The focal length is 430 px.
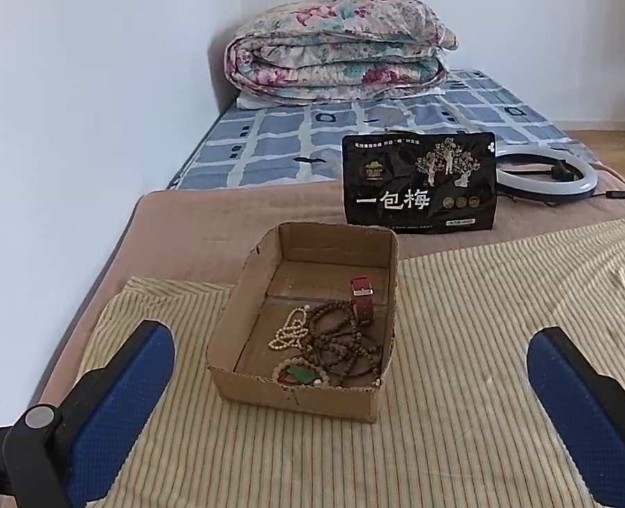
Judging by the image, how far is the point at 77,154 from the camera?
0.574 meters

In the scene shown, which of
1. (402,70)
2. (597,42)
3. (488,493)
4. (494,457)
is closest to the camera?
(488,493)

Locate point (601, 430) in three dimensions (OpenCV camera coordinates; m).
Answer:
(0.060, 0.040, 0.071)

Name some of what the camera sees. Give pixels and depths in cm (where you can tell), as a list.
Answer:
- green pendant (302, 374): 43.8 cm
- black bag (421, 191): 63.0 cm
- white bead string (290, 329)
- folded floral quilt (338, 56): 124.7 cm
- ring light (548, 178)
- brown blanket (206, 226): 71.7 cm

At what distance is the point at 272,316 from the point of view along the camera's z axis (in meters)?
0.525

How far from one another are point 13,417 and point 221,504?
28.0 centimetres

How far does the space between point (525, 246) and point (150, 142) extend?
74.0 centimetres

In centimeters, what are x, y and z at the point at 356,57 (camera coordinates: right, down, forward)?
(13.3, -61.7, 124.8)

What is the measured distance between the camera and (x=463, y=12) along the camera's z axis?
1.545 meters

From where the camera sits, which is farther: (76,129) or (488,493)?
(76,129)

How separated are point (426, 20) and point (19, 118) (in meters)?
1.152

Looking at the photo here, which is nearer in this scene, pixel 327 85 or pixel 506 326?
pixel 506 326

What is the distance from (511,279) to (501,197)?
0.239 m

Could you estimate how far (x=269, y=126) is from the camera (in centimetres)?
117.3

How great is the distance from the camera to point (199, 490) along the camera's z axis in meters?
0.345

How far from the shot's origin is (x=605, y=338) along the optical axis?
1.390ft

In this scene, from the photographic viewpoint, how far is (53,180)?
51.5cm

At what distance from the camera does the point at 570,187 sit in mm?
655
